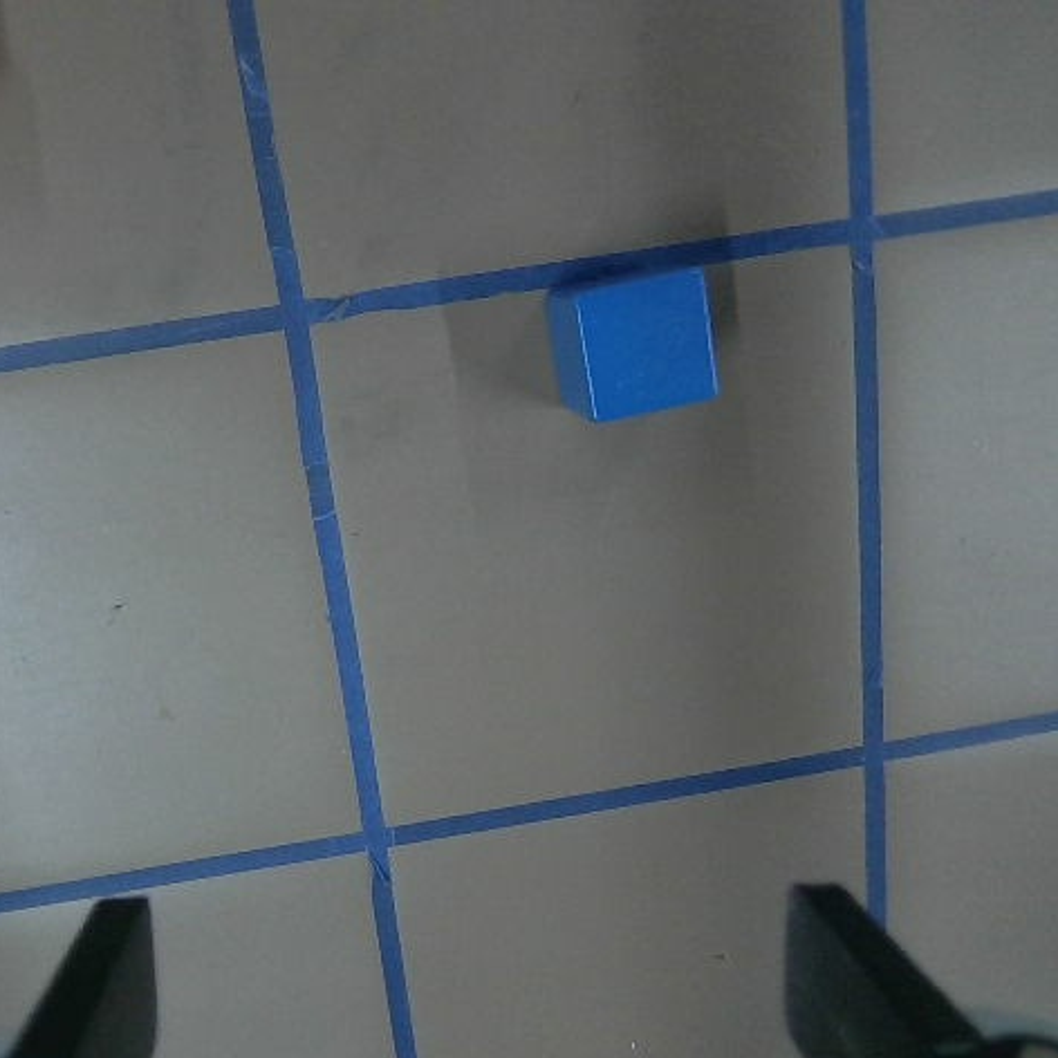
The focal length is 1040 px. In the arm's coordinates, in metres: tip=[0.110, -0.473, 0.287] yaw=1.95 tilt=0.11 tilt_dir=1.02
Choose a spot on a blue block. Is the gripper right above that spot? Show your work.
Blue block: at (633, 341)
Going straight down, the gripper lands at: (371, 553)
Error right in the picture ≈ 0.095 m
Error up in the picture ≈ 0.088 m
Picture right, in the arm's axes = (cos(yaw), sin(yaw)) = (cos(1.95), sin(1.95)) = (-0.370, 0.929)
Picture up, in the arm's axes = (-sin(yaw), cos(yaw)) = (-0.929, -0.370)
Move = error right * picture right + error up * picture up = 0.095 * (-0.370, 0.929) + 0.088 * (-0.929, -0.370) = (-0.117, 0.056) m
New position = tip + move = (0.110, -0.473) + (-0.117, 0.056) = (-0.007, -0.417) m
Distance to move = sqrt((-0.117)^2 + 0.056^2) = 0.130 m
Lined up (within 0.02 m)? 0.130 >= 0.02, so no
